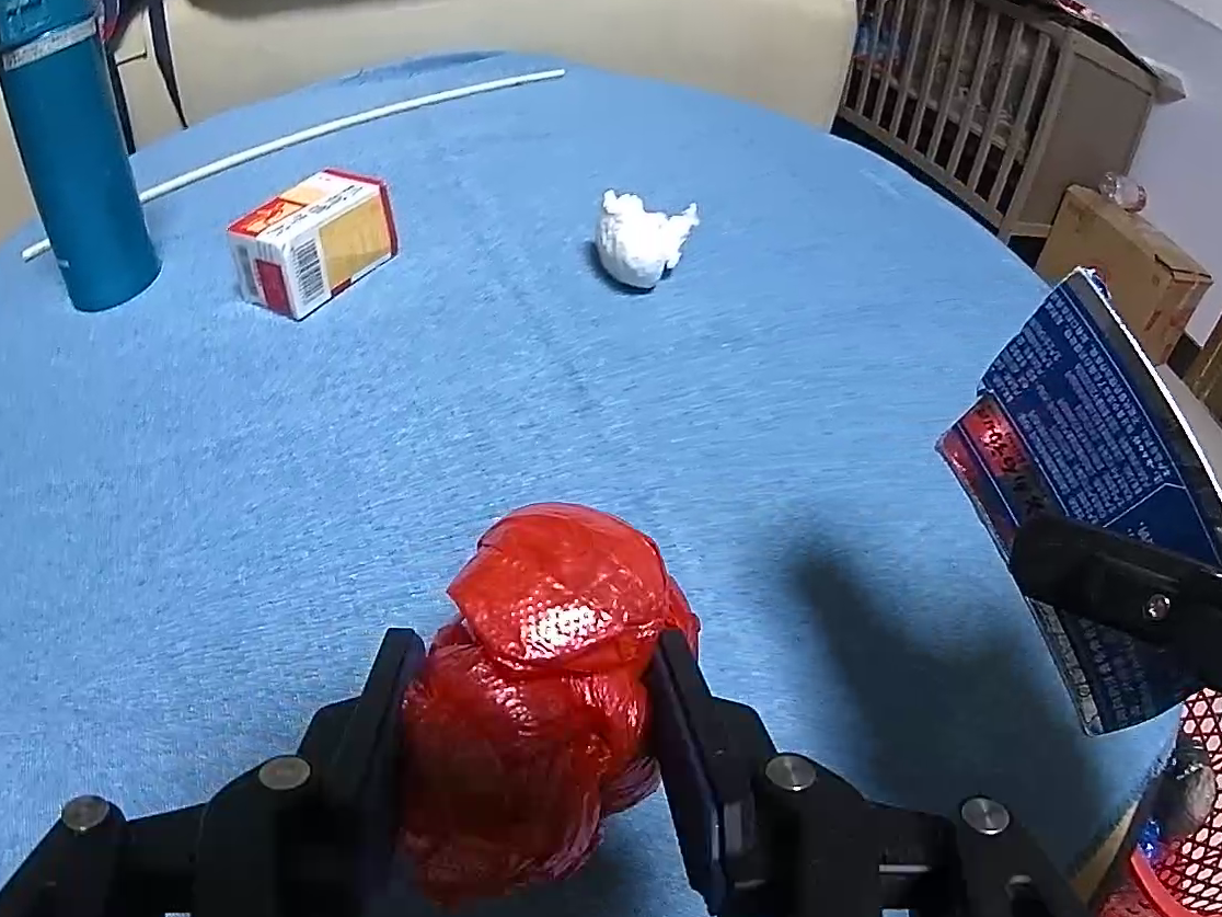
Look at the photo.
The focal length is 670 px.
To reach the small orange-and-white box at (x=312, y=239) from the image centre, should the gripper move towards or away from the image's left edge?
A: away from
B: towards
B
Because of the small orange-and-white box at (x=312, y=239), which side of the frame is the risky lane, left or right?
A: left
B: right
A
